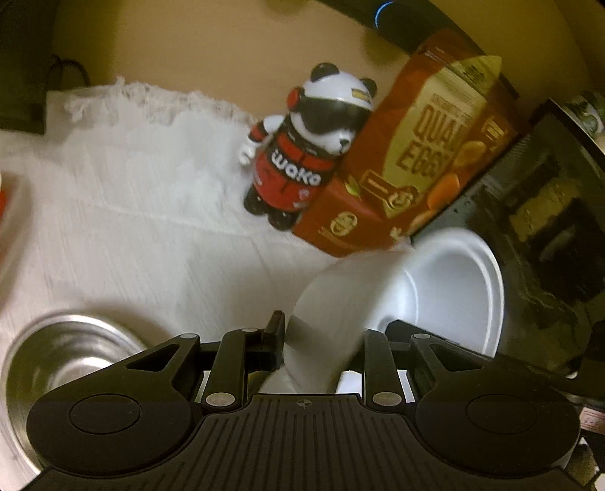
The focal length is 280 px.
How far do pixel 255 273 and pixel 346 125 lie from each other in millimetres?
218

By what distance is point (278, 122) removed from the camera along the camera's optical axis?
318 mm

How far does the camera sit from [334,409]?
0.057 meters

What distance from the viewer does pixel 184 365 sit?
74mm

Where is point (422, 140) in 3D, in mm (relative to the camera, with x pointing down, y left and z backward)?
(-117, -131, -274)

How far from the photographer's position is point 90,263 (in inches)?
10.31

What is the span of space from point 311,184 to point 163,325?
242 millimetres

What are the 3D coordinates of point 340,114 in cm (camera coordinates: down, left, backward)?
(-13.7, -3.8, -26.5)

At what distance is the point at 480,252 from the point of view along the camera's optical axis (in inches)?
6.14

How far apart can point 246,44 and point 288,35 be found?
0.057m

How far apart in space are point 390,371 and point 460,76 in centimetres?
29.8

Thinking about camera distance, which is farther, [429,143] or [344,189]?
[344,189]

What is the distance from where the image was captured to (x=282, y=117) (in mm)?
317

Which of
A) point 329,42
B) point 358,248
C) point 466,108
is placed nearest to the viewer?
point 466,108

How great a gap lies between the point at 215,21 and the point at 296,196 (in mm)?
268

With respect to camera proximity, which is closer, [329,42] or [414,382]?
[414,382]

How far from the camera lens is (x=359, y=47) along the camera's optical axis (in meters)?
0.312

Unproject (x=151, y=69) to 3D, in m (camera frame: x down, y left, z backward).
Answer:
(-0.254, 0.216, -0.299)

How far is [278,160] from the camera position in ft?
1.079

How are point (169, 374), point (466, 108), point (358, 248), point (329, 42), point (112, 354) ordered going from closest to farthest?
1. point (169, 374)
2. point (112, 354)
3. point (466, 108)
4. point (329, 42)
5. point (358, 248)

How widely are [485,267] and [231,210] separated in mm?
337

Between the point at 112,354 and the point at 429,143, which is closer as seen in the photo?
the point at 112,354

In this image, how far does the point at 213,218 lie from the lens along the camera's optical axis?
375 mm
